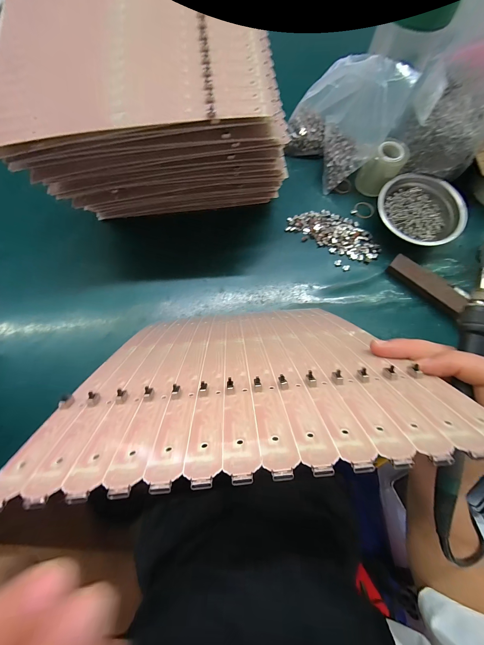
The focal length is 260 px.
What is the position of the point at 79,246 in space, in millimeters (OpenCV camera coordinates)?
(-271, -127, 426)

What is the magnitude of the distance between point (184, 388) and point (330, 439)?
9.3 centimetres

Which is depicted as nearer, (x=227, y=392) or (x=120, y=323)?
(x=227, y=392)

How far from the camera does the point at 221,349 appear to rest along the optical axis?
0.227 meters

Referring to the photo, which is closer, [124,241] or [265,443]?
[265,443]

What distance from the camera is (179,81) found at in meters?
0.252

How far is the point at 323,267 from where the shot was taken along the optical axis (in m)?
0.409

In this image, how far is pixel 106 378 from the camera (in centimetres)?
18.8

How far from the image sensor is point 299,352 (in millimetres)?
212

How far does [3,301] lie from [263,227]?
431 mm

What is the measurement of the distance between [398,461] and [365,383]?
58 mm

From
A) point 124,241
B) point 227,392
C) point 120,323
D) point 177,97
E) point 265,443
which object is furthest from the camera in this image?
point 124,241

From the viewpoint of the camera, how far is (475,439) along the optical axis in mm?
114

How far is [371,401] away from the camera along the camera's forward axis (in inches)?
5.65

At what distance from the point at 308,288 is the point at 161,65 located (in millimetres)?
310

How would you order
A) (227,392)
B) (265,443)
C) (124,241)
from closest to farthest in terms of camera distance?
(265,443) < (227,392) < (124,241)

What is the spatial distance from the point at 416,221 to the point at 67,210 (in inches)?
22.20

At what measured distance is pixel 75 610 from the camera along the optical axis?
0.070 metres

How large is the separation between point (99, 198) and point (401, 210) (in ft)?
1.484

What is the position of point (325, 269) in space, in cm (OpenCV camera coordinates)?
(13.3, -8.5, 40.8)

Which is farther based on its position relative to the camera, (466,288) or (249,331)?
(466,288)

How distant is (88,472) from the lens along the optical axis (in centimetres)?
11.4

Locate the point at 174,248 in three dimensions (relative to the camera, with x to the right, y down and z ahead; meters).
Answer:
(-0.115, -0.126, 0.437)
